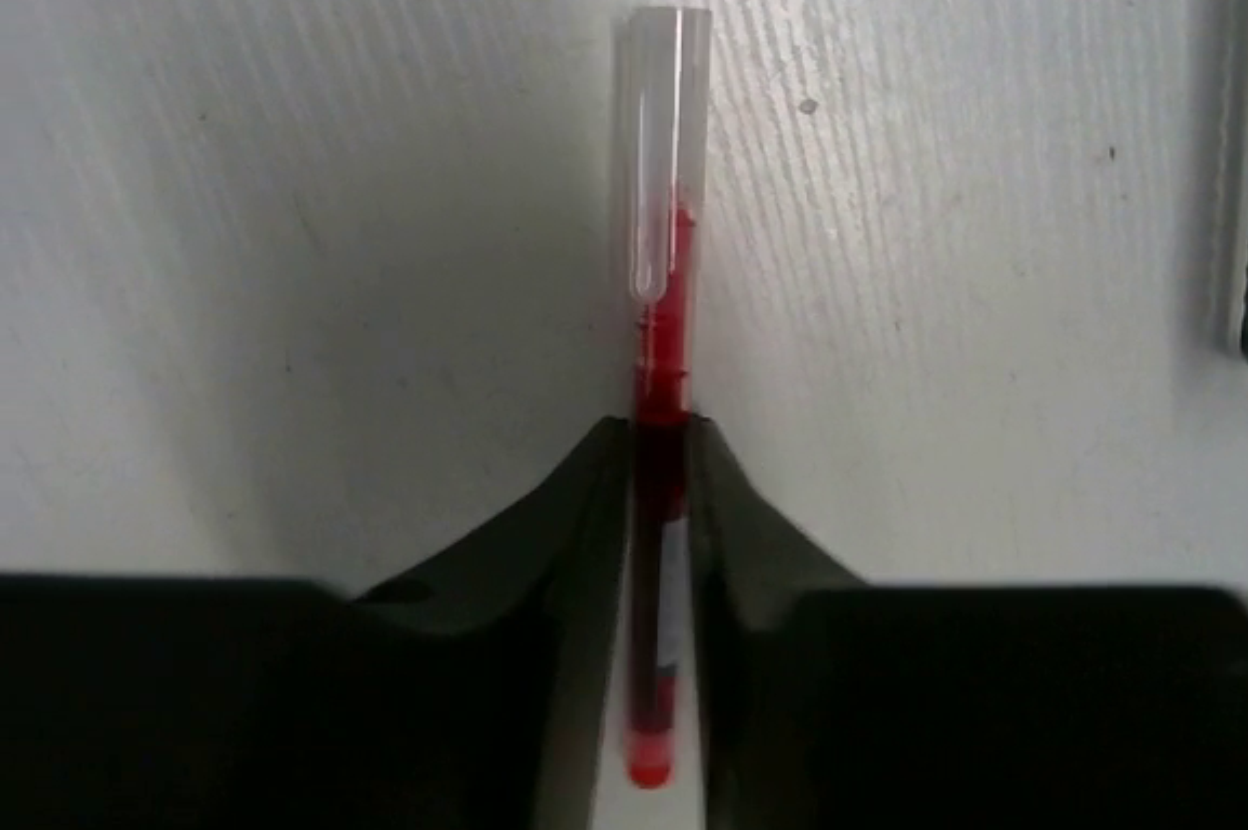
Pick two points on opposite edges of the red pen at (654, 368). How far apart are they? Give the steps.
Actual size: about 14.3 cm
Edge pixels: (637, 783), (670, 10)
Size in the image = sqrt((670 - 637)^2 + (783 - 10)^2) = 774 px
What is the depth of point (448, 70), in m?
0.131
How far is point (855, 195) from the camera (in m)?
0.143
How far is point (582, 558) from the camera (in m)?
0.090
